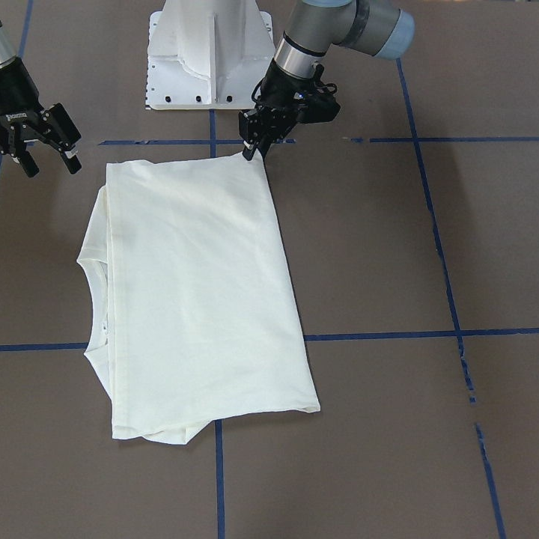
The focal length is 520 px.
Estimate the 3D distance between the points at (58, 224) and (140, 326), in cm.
24.6
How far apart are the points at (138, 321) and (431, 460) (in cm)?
49.9
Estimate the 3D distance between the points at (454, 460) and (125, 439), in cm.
48.9
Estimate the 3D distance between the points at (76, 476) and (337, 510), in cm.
37.7
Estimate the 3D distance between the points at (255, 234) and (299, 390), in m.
0.283
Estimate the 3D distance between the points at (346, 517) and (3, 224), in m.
0.734
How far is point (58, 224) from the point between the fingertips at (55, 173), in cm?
12.2
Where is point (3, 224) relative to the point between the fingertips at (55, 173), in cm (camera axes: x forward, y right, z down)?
8.4, -12.4, 7.4
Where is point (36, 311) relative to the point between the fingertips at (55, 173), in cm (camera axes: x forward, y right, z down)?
2.4, -4.1, 22.0
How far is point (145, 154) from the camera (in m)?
0.979
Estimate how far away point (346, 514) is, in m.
0.734
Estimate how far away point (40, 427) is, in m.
0.767
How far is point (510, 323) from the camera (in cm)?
87.0
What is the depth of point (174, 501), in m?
0.730
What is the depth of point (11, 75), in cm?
70.3
